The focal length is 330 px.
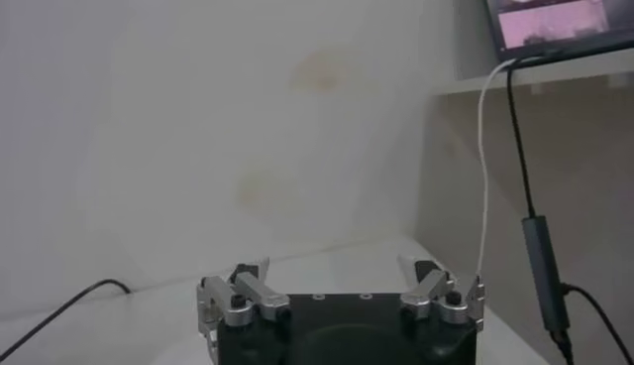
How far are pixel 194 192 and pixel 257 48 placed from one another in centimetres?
26.8

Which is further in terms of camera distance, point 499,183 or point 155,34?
point 499,183

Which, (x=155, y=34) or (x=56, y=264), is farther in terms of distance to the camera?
(x=56, y=264)

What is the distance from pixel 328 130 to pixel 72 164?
436 mm

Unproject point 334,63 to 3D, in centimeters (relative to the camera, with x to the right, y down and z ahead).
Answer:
(2.5, -21.5, 56.2)

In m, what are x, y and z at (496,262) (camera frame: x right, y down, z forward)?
(0.365, 0.151, 0.668)

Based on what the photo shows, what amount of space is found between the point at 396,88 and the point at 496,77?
20.3 cm

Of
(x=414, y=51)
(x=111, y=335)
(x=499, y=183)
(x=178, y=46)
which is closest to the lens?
(x=111, y=335)

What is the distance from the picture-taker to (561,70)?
12.21 inches

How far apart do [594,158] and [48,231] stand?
1.025 m

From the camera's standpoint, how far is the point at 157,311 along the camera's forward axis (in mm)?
513

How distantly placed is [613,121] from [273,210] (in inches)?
26.50

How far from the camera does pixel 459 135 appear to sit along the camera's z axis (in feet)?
2.020

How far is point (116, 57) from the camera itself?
514 mm

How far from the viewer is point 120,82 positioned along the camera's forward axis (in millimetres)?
522

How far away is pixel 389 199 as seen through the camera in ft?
2.042

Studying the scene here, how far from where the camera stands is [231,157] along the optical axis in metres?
0.568

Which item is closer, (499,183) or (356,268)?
(356,268)

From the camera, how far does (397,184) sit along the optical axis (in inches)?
24.36

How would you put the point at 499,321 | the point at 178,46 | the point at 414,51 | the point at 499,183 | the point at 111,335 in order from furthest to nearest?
the point at 499,183, the point at 414,51, the point at 178,46, the point at 111,335, the point at 499,321

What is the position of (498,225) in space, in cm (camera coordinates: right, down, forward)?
(36.1, 7.4, 65.5)

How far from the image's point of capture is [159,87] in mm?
531

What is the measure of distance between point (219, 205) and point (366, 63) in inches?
14.15
